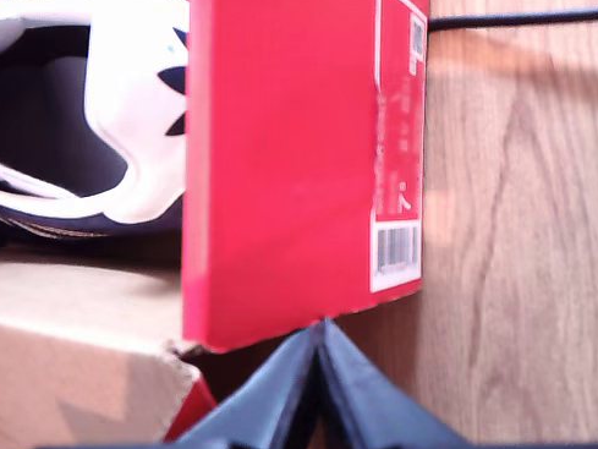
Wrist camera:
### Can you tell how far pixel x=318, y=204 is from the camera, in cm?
roughly 12.9 centimeters

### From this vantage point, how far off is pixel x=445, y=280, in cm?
roughly 19.1 centimeters

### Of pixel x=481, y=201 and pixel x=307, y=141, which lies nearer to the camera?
pixel x=307, y=141

